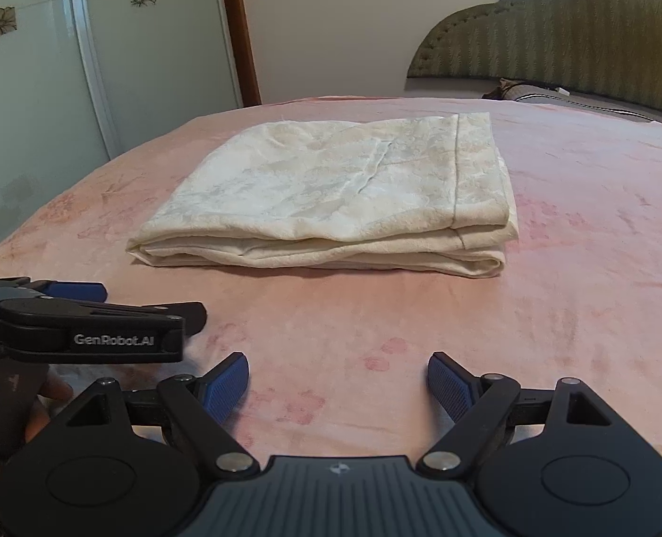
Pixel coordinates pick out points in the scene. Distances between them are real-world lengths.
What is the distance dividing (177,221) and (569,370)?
240 mm

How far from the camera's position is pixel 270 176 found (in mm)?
270

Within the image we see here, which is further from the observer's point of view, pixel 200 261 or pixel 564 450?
pixel 200 261

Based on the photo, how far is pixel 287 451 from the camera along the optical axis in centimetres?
12.2

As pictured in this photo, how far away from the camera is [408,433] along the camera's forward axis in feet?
0.406

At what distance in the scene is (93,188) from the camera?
44.7 cm

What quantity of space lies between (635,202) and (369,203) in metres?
0.280

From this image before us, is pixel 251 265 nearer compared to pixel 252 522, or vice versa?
pixel 252 522

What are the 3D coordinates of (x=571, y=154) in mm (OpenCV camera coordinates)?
(296, -144, 348)

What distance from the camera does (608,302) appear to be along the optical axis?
159 mm

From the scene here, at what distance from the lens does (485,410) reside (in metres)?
0.073

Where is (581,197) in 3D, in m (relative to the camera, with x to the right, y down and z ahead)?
(0.229, -0.067, 0.260)

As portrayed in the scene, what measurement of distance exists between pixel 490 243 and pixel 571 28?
148.7 centimetres

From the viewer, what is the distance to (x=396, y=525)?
0.042m

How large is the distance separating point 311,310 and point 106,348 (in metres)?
0.108

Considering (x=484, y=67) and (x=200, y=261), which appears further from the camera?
(x=484, y=67)

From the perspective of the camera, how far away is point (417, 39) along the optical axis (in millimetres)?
1234
